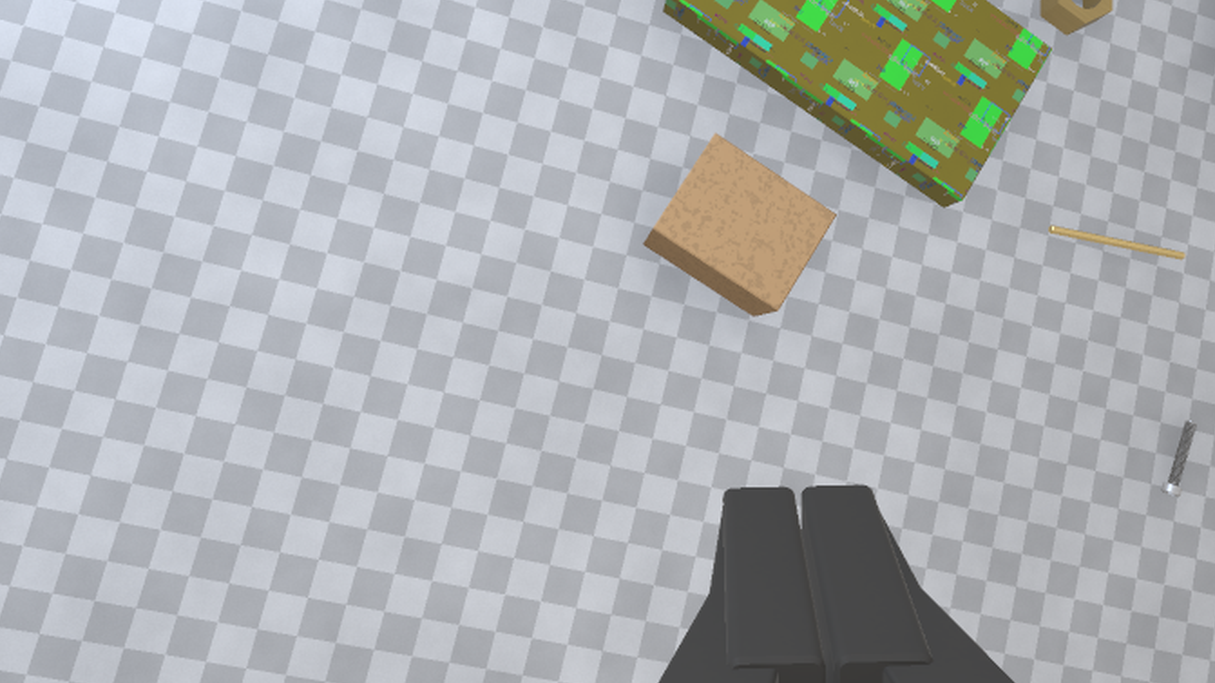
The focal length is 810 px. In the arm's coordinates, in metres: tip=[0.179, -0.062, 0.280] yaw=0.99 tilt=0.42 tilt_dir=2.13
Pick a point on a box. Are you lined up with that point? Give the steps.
Box: pixel (739, 229)
Where the gripper would land: (638, 416)
Offset right in the image: about 0.042 m
Offset up in the image: about 0.084 m
Image right, in the arm's axes = (cos(yaw), sin(yaw)) = (cos(0.99), sin(0.99)) = (0.549, 0.836)
Image up, in the arm's axes = (-sin(yaw), cos(yaw)) = (-0.836, 0.549)
Move = offset right * image right + offset up * image up = 0.042 * (0.549, 0.836) + 0.084 * (-0.836, 0.549) = (-0.047, 0.081) m
Target = tip + move = (0.179, -0.062) + (-0.047, 0.081) = (0.132, 0.019) m
Length of the move = sqrt((-0.047)^2 + 0.081^2) = 0.094 m
Lined up (within 0.02 m)? 0.094 >= 0.02, so no
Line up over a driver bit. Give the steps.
Driver bit: pixel (1116, 241)
Where the gripper would land: (638, 416)
Offset right in the image: about 0.262 m
Offset up in the image: about 0.084 m
Image right, in the arm's axes = (cos(yaw), sin(yaw)) = (cos(0.99), sin(0.99)) = (0.549, 0.836)
Image up, in the arm's axes = (-sin(yaw), cos(yaw)) = (-0.836, 0.549)
Move = offset right * image right + offset up * image up = 0.262 * (0.549, 0.836) + 0.084 * (-0.836, 0.549) = (0.074, 0.265) m
Target = tip + move = (0.179, -0.062) + (0.074, 0.265) = (0.253, 0.203) m
Length of the move = sqrt(0.074^2 + 0.265^2) = 0.275 m
Lined up to begin with (within 0.02 m)? 0.275 >= 0.02, so no
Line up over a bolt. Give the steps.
Bolt: pixel (1179, 461)
Where the gripper would land: (638, 416)
Offset right in the image: about 0.289 m
Offset up in the image: about -0.035 m
Image right, in the arm's axes = (cos(yaw), sin(yaw)) = (cos(0.99), sin(0.99)) = (0.549, 0.836)
Image up, in the arm's axes = (-sin(yaw), cos(yaw)) = (-0.836, 0.549)
Move = offset right * image right + offset up * image up = 0.289 * (0.549, 0.836) + (-0.035) * (-0.836, 0.549) = (0.188, 0.222) m
Target = tip + move = (0.179, -0.062) + (0.188, 0.222) = (0.367, 0.160) m
Length of the move = sqrt(0.188^2 + 0.222^2) = 0.291 m
Lined up to begin with (within 0.02 m)? 0.291 >= 0.02, so no
